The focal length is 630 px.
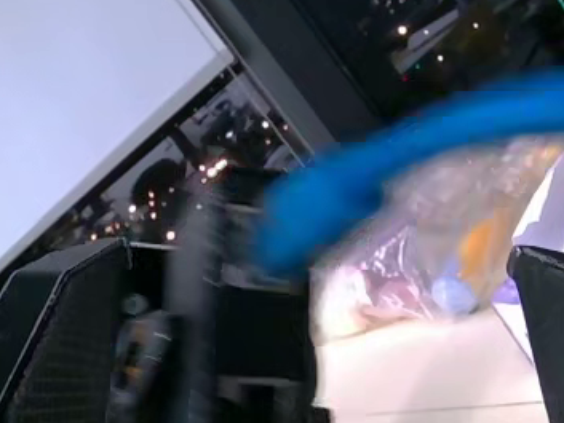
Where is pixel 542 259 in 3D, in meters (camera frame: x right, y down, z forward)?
(0.039, 0.007, 0.096)

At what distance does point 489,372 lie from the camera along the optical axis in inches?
16.65

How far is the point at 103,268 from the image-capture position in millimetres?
88

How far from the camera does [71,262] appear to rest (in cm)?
8.4

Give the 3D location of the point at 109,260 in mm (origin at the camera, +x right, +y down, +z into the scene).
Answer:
(-26, 7, 92)

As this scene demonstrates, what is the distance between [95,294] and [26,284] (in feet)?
0.035

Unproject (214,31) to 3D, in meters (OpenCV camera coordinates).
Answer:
(-0.093, -0.248, 0.878)

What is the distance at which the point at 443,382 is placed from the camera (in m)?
0.453

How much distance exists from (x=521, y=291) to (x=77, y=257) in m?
0.070

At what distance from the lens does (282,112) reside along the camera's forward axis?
908 millimetres

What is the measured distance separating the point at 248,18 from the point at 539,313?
84.3 centimetres

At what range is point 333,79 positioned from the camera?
95.8 cm

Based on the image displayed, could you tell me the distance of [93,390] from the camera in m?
0.081

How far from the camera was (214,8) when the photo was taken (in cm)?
88.2

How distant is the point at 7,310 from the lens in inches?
2.80

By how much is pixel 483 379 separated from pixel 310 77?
1.957ft
